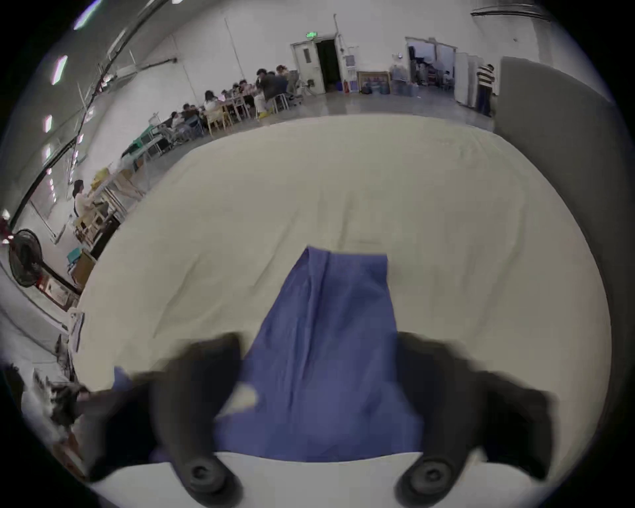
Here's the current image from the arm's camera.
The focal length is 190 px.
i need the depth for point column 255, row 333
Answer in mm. 222
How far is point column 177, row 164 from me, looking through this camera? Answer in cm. 88.9
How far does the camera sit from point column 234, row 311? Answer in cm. 24.5
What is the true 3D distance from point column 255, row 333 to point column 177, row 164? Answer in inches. 48.9
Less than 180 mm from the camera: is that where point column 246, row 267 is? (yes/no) No
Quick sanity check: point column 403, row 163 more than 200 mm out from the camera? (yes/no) Yes
